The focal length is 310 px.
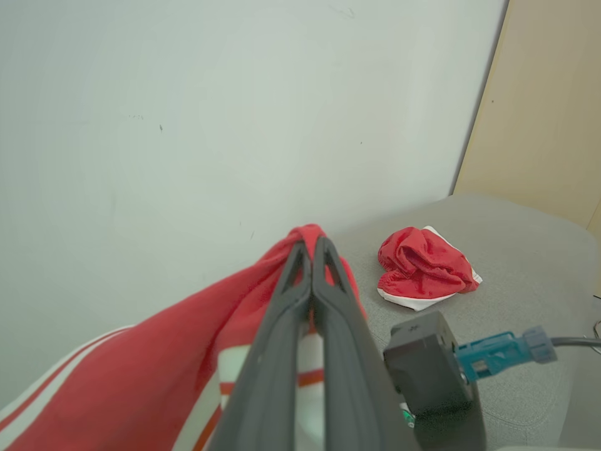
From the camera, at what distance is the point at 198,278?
666 millimetres

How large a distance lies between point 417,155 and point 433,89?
238 mm

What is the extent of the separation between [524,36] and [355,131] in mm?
879

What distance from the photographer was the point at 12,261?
0.425 m

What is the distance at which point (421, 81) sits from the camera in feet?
3.401

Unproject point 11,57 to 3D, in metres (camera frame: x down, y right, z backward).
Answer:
(-0.204, -0.351, -0.361)

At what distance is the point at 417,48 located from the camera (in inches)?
37.44

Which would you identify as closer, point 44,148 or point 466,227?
point 44,148

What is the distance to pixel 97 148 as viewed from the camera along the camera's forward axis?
1.508 ft

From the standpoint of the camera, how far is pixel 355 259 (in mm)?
674

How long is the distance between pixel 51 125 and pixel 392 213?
1091mm

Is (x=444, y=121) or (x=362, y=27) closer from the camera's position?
(x=362, y=27)

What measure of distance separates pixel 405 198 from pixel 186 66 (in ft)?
3.274

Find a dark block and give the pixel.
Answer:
(426, 369)

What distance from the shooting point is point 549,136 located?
3.712ft

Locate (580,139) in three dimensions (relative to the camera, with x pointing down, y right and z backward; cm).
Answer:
(-31.5, 102.1, -105.6)

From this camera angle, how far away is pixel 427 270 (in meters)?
0.557

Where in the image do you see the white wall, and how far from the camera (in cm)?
(126, 126), 47.7 cm

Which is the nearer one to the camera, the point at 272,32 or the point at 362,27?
the point at 272,32
